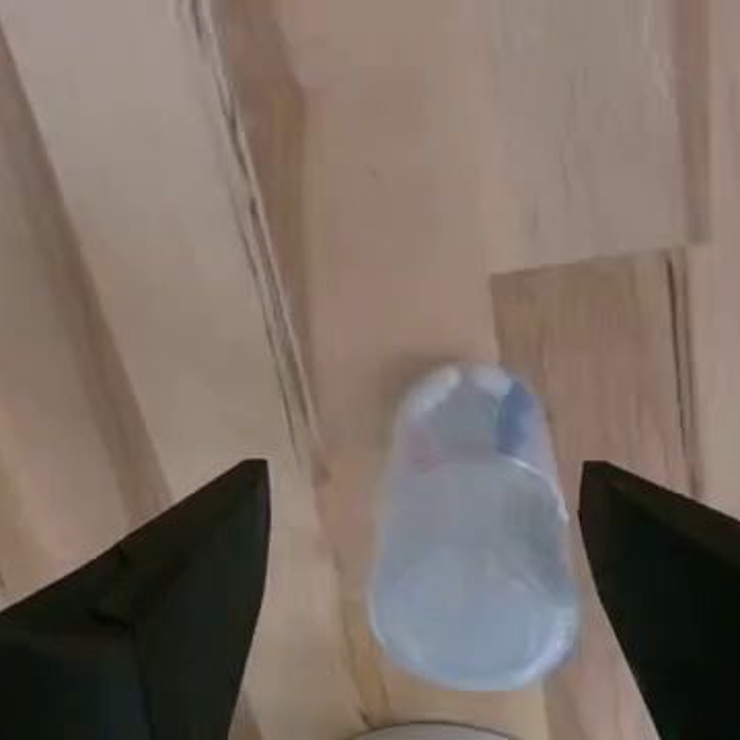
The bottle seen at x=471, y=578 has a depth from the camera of 9.5 cm.
